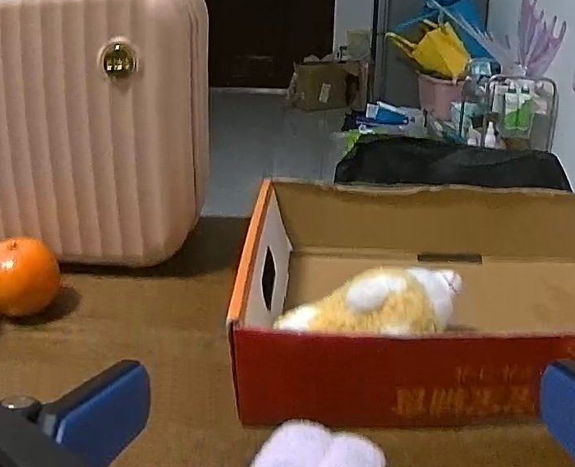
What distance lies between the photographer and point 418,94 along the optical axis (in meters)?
2.891

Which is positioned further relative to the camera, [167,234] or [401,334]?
[167,234]

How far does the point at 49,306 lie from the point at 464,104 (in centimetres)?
203.8

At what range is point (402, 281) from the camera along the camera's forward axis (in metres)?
0.325

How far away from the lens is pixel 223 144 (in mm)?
3478

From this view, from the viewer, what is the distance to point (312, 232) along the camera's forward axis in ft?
1.725

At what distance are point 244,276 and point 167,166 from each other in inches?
5.71

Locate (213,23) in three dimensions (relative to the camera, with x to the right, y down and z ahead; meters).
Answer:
(-0.590, -1.614, 4.549)

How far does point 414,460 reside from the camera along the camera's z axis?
1.019ft

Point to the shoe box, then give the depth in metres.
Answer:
[393,389], 0.318 metres

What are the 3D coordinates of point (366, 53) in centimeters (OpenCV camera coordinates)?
(57.0, -132.5, 435.9)

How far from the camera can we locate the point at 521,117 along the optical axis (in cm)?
182.8

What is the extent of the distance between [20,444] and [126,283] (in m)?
0.414

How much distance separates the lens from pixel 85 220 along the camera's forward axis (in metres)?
0.472

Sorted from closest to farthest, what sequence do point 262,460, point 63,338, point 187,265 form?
point 262,460
point 63,338
point 187,265

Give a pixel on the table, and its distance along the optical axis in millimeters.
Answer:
(154,323), 435 millimeters

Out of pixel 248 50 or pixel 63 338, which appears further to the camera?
pixel 248 50

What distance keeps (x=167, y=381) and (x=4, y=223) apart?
0.701ft

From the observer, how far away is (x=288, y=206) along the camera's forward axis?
51.8cm
